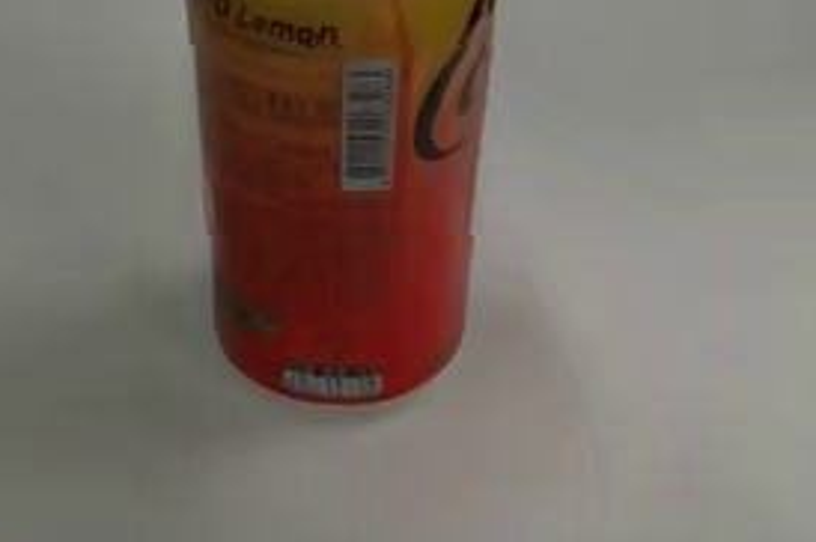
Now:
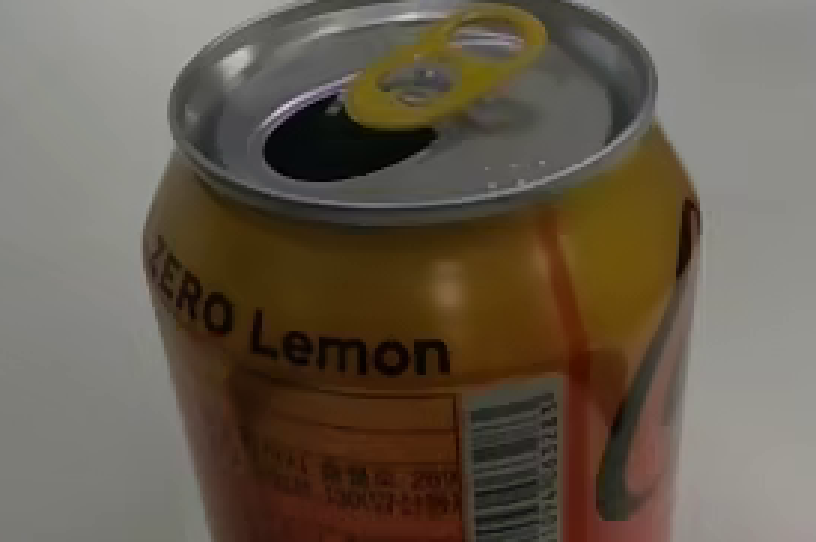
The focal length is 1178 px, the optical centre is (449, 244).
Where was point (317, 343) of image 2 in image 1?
[269, 23]
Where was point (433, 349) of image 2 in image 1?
[328, 32]
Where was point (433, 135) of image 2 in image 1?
out of view
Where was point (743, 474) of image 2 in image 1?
[560, 226]
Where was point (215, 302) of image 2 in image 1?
out of view
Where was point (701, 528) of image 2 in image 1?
[523, 252]
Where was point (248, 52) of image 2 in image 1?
out of view
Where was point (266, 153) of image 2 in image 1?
out of view
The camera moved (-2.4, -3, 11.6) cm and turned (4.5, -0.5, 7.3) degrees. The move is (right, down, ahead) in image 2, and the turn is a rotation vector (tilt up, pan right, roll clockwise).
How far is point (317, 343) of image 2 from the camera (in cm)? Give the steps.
Match in image 1: (269, 23)
Lens distortion: small
Without the rotation = (269, 23) rotated by (-4.5, 0.5, -7.3) degrees = (261, 141)
Disparity in y = 141 - 343 = -202 px
Pixels from centre = 141 - 244 = -103 px
Depth = (focal length * move down - pixels from centre * move ahead) / disparity = (1178 * (-3) - (-103) * 11.6) / (-202) = (-3534 - (-1194.8)) / (-202) = -2339.2 / (-202) = 11.6 cm
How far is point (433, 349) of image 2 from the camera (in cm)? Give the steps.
Match in image 1: (328, 32)
Lens distortion: small
Without the rotation = (328, 32) rotated by (-4.5, 0.5, -7.3) degrees = (320, 142)
Disparity in y = 142 - 349 = -207 px
Pixels from centre = 142 - 244 = -102 px
Depth = (focal length * move down - pixels from centre * move ahead) / disparity = (1178 * (-3) - (-102) * 11.6) / (-207) = (-3534 - (-1183.2)) / (-207) = -2350.8 / (-207) = 11.4 cm
